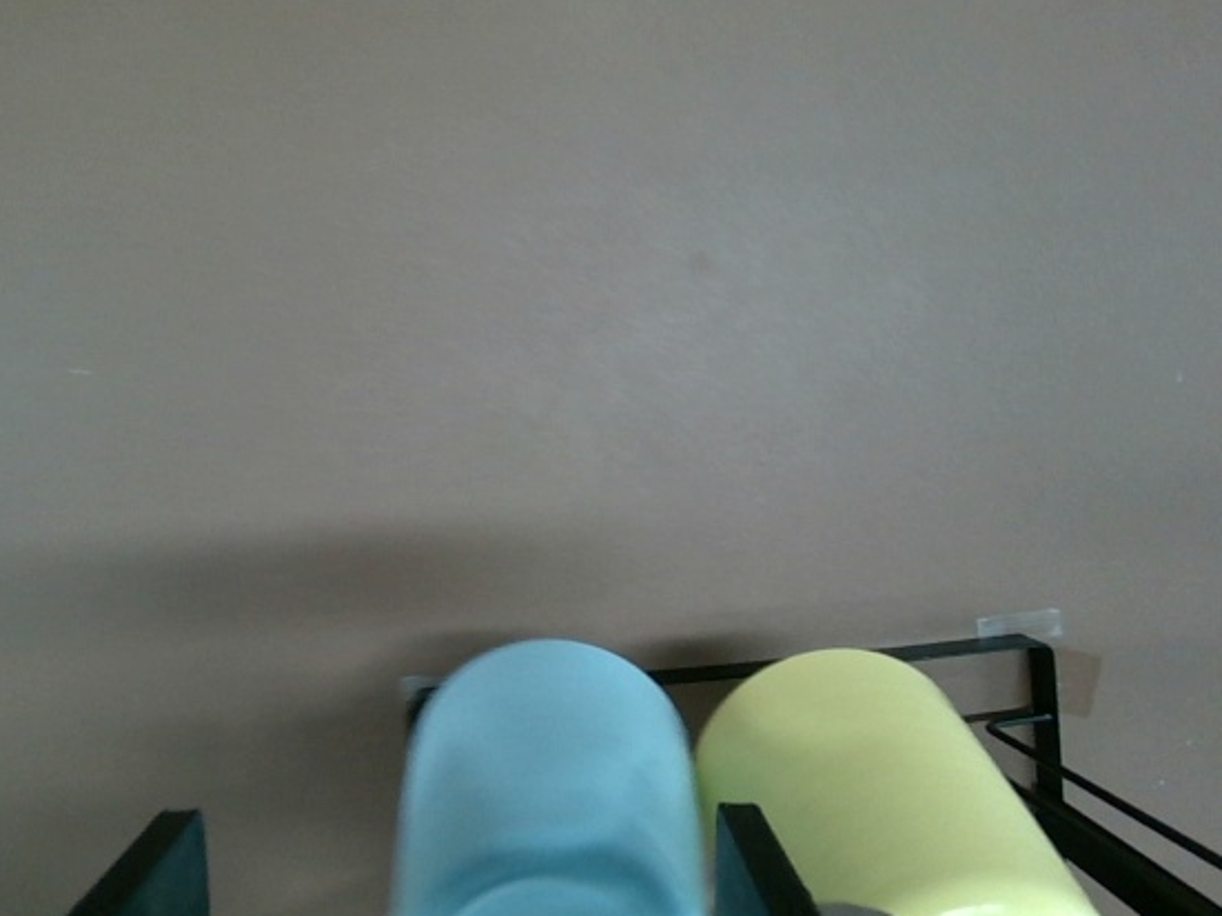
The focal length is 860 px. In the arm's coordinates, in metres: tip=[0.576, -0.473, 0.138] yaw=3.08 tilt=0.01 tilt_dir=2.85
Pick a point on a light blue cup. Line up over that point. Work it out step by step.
Light blue cup: pixel (546, 830)
Going straight down, the gripper lands at: (467, 799)
Error right in the picture ~ 0.015 m
Error up in the picture ~ -0.001 m
Picture right, in the arm's axes = (cos(yaw), sin(yaw)) = (cos(3.08), sin(3.08)) = (-0.998, 0.062)
Picture up, in the arm's axes = (-sin(yaw), cos(yaw)) = (-0.062, -0.998)
Move = error right * picture right + error up * picture up = 0.015 * (-0.998, 0.062) + (-0.001) * (-0.062, -0.998) = (-0.015, 0.002) m
New position = tip + move = (0.576, -0.473) + (-0.015, 0.002) = (0.561, -0.471) m
Length of the move = sqrt((-0.015)**2 + 0.002**2) = 0.015 m
Lined up to begin with (within 0.02 m)? 0.015 < 0.02, so yes
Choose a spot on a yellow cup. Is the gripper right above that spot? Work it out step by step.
Yellow cup: pixel (901, 808)
Going straight down, the gripper lands at: (467, 799)
Error right in the picture ~ 0.088 m
Error up in the picture ~ -0.004 m
Picture right, in the arm's axes = (cos(yaw), sin(yaw)) = (cos(3.08), sin(3.08)) = (-0.998, 0.062)
Picture up, in the arm's axes = (-sin(yaw), cos(yaw)) = (-0.062, -0.998)
Move = error right * picture right + error up * picture up = 0.088 * (-0.998, 0.062) + (-0.004) * (-0.062, -0.998) = (-0.088, 0.009) m
New position = tip + move = (0.576, -0.473) + (-0.088, 0.009) = (0.488, -0.464) m
Length of the move = sqrt((-0.088)**2 + 0.009**2) = 0.088 m
Lined up (within 0.02 m)? 0.088 >= 0.02, so no
